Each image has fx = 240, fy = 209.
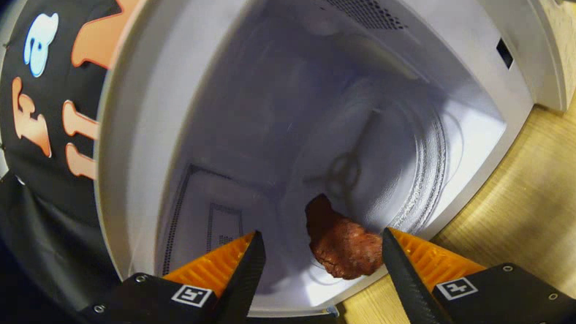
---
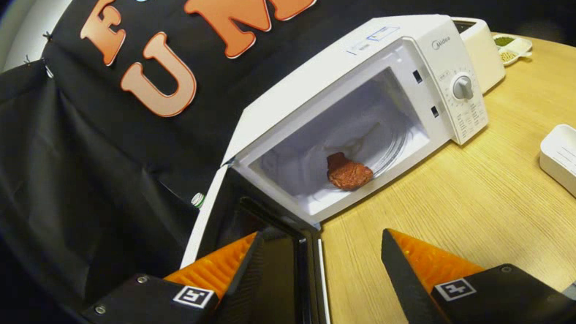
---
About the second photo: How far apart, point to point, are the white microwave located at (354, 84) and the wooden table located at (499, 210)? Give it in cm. around 29.4 centimeters
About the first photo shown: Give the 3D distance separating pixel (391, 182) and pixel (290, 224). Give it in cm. around 16.7 centimeters
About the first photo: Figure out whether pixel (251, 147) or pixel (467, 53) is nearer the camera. pixel (467, 53)
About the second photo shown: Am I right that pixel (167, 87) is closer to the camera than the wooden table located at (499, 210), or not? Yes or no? no
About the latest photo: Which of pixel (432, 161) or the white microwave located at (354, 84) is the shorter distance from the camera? the white microwave located at (354, 84)
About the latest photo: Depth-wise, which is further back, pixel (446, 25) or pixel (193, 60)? pixel (193, 60)
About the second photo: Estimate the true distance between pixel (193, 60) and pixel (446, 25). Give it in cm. around 72.7 centimeters
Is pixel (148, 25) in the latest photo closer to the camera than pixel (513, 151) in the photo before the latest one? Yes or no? no
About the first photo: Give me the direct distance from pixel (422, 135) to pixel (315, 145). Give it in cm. around 15.9 centimeters
